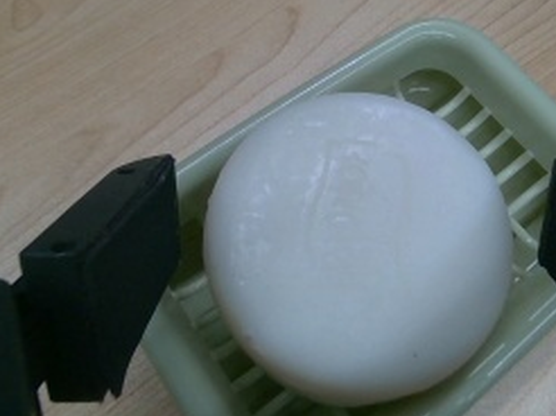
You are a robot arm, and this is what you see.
[request] How much jaw opening does the round white soap bar require?
[reply] 6.2 centimetres.
[request] Tell me how far it is between the pale green slotted soap dish at x=432, y=64 and the round white soap bar at x=360, y=231.
[reply] 7.2 centimetres.
